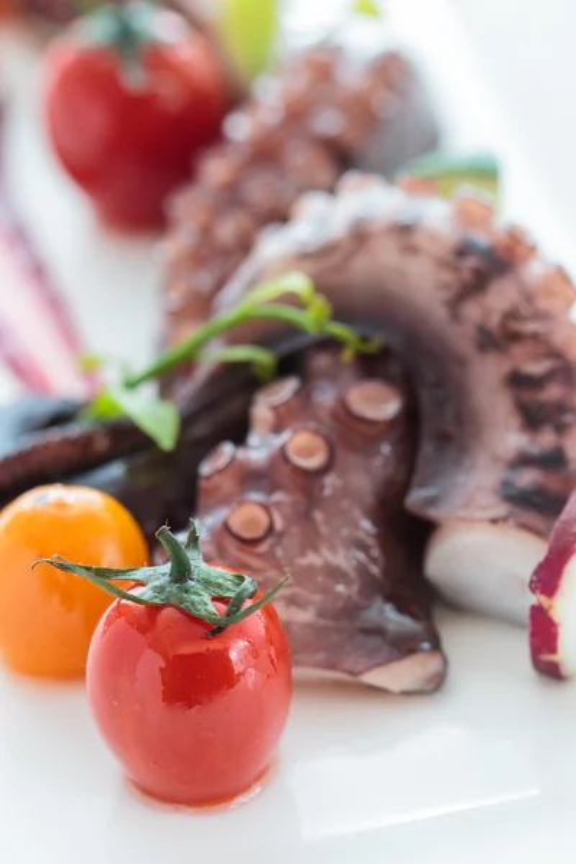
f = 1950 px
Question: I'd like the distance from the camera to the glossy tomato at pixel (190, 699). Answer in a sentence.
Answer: Its depth is about 9in.

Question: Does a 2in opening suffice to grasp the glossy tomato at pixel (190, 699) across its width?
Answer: Yes

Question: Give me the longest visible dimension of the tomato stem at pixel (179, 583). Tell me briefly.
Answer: Approximately 1in.

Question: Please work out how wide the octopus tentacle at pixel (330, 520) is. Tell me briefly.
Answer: Best guess: 1in.

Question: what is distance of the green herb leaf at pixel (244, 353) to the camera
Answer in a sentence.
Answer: It's about 11in away.

